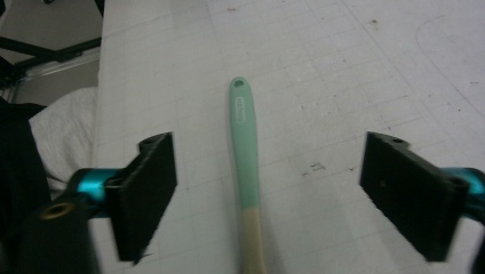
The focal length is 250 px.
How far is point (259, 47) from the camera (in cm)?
22.0
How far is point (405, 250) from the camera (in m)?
0.13
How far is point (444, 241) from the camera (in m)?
0.06
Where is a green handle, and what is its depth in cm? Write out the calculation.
Pixel: (243, 117)
Edge pixels: (232, 144), (256, 142)
Size in the image = √((256 - 232)² + (144 - 142)²) = 24 px
Actual size ≈ 1.7 cm
Depth = focal length · actual size / size in the image = 250 · 1.7 / 24 = 17.7 cm
